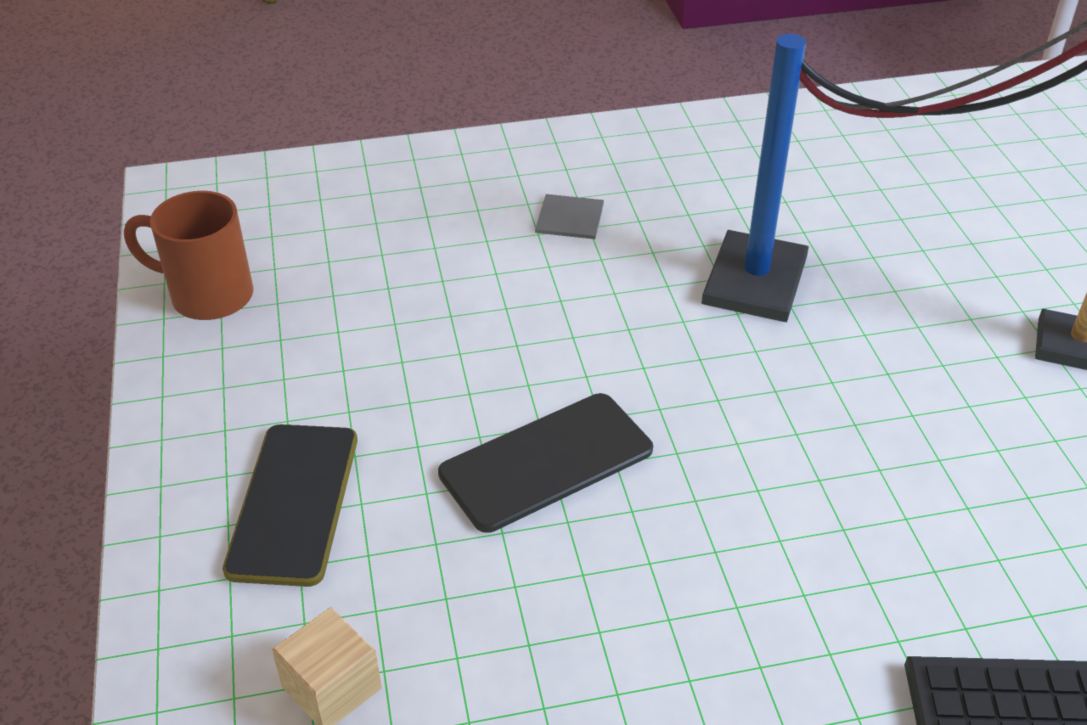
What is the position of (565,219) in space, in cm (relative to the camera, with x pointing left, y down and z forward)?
(-2.0, -13.2, 114.3)

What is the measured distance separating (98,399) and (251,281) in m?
0.877

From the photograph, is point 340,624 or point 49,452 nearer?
point 340,624

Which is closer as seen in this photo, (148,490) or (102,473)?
(148,490)

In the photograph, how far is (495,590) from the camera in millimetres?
846

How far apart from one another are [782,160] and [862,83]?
394 millimetres

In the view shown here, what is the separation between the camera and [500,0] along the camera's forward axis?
273.7 centimetres

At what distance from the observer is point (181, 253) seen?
39.34 inches

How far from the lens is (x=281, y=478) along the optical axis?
0.909 meters

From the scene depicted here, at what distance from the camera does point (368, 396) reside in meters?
0.982

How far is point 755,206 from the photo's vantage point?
1024 millimetres

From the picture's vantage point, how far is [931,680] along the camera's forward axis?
0.775 metres

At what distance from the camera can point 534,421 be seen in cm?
95.0

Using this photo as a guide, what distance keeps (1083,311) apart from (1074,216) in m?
0.198

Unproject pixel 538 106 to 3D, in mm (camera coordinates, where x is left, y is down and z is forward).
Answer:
(9, -501, 2421)

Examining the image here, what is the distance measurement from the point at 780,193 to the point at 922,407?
0.678 ft

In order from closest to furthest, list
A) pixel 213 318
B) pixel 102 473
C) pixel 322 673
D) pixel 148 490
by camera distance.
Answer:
pixel 322 673 → pixel 148 490 → pixel 213 318 → pixel 102 473
